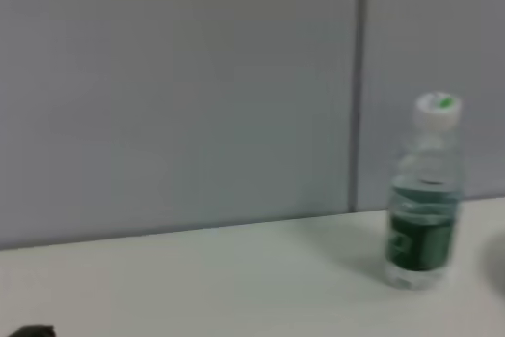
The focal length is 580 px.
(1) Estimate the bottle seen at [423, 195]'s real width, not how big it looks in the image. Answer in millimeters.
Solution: 55
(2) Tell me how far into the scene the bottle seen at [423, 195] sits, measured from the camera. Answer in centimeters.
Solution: 45.8
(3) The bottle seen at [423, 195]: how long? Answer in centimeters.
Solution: 16.5
